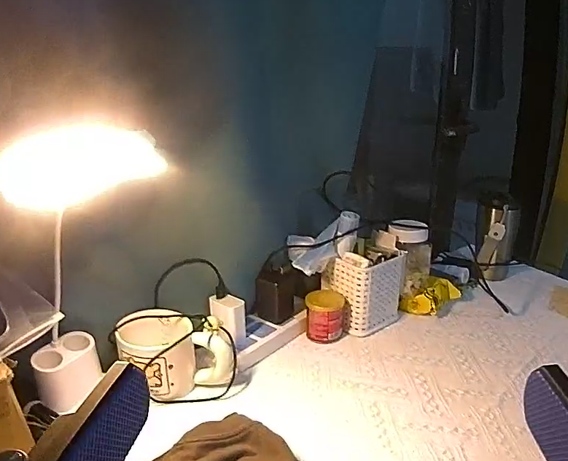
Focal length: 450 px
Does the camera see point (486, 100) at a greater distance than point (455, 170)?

Yes

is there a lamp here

Yes

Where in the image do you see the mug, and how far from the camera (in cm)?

(158, 357), 47.8 cm

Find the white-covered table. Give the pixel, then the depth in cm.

(435, 430), 45.0 cm

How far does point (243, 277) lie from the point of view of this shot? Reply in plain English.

From the lens, point (243, 277) is about 61.6 cm away.

